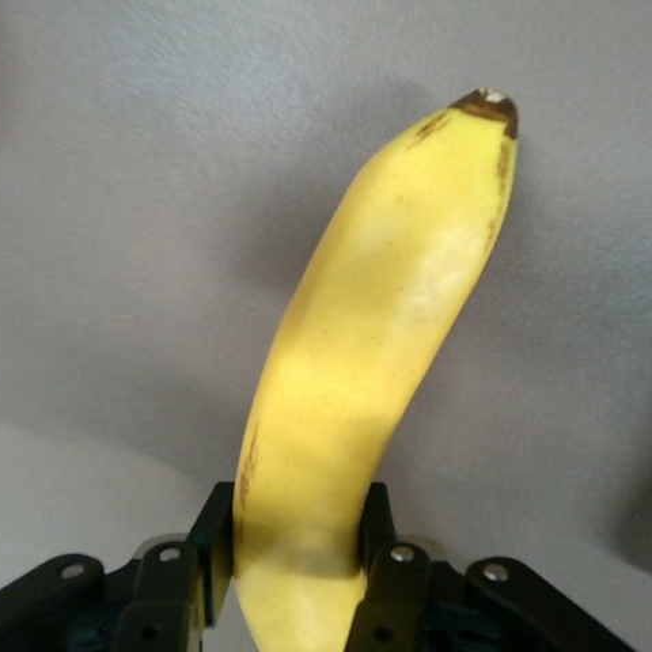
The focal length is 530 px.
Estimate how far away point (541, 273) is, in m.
0.15
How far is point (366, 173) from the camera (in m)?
0.12
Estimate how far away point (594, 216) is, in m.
0.15
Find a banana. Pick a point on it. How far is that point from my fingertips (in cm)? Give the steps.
Where the fingertips would meet: pixel (298, 530), depth ≈ 16.4 cm
Banana: pixel (401, 254), depth ≈ 11.2 cm
Forward = object depth - fingertip depth = 11.2 - 16.4 = -5.2 cm
Right of the fingertips ≈ 2.5 cm
Down from the fingertips ≈ -7.9 cm
Straight-line distance = √(forward² + right² + down²) = √((-5.2)² + 2.5² + (-7.9)²) = 9.8 cm
